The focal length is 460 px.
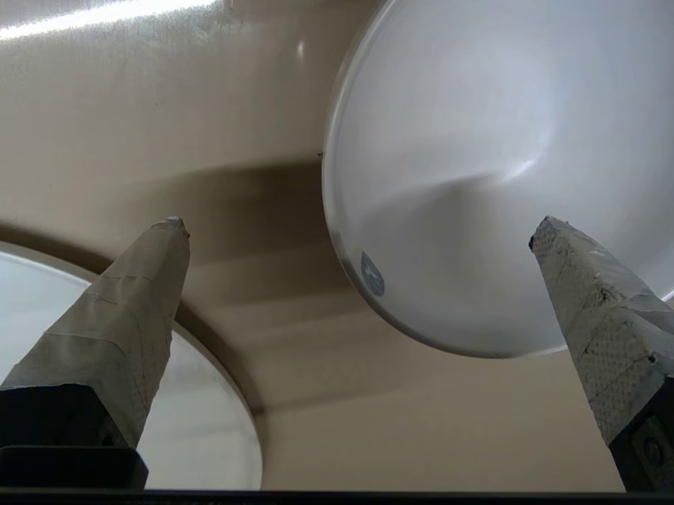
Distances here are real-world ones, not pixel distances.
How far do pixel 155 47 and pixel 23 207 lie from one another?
0.248 ft

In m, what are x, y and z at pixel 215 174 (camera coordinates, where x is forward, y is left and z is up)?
(0.166, 0.044, 0.029)

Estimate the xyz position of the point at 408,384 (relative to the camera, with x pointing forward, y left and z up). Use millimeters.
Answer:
(230, -36, -66)

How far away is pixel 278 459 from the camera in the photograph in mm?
243

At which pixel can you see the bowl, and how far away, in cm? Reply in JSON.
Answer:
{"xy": [540, 140], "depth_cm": 16.1}

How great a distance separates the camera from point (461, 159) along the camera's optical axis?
0.547ft

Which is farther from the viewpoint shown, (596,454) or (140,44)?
(596,454)

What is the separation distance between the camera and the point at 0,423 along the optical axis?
0.069 meters

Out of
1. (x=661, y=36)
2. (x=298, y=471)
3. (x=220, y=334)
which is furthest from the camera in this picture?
(x=298, y=471)

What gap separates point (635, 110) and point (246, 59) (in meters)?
0.120

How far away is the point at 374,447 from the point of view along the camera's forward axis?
0.250m

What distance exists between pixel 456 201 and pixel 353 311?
0.068 m

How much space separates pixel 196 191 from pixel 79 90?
0.049 m

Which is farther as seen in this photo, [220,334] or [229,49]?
[220,334]

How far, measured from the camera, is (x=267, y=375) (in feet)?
0.702

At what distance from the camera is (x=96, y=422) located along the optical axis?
2.97 inches

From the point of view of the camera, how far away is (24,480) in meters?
0.061

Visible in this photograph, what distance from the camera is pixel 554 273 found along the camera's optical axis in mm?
116
